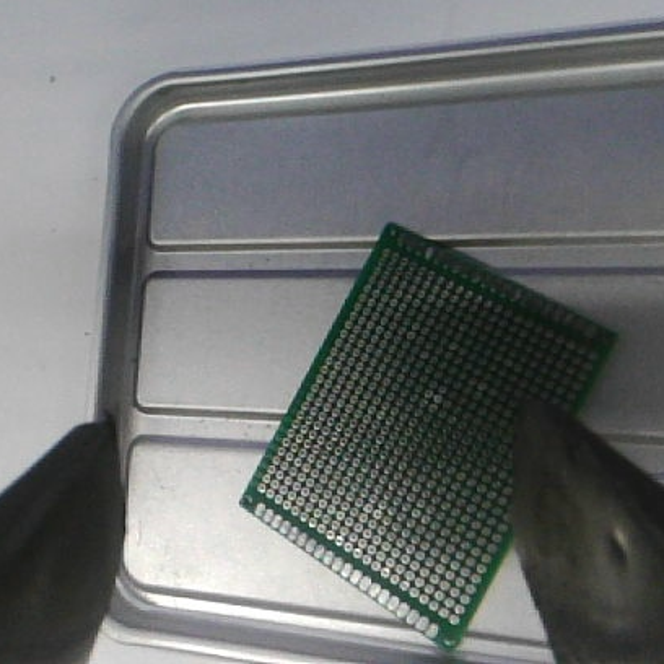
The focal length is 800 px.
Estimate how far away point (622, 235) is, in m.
0.186
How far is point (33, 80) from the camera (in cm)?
25.3
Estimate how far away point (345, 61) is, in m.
0.209
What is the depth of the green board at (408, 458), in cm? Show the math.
True size ≈ 8.1 cm
Edge pixels: (345, 578), (504, 279)
Size in pixels = sqrt((504 - 345)^2 + (578 - 279)^2) = 339 px
Distance = focal length * true size / size in pixels = 800 * 8.1 / 339 = 19.1 cm
